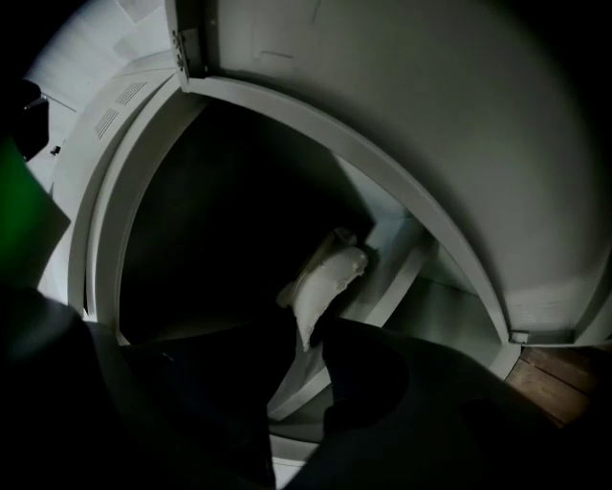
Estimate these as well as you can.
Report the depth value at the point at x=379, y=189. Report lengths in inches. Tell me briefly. The camera sees the point at x=379, y=189 at a depth of 5 inches.
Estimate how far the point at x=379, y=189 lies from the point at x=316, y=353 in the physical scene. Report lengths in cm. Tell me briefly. The real-world distance between the point at x=316, y=353 and the point at x=379, y=189 is approximately 19 centimeters.
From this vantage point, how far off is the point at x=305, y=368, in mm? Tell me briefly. The point at x=305, y=368 has a depth from the camera of 130 millimeters.
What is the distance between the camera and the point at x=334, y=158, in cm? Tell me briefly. The point at x=334, y=158 has a depth from the camera of 13 centimeters.
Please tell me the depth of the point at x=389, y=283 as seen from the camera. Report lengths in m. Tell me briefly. From the lens, the point at x=389, y=283 is about 0.12 meters away.
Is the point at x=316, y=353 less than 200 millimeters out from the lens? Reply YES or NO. YES
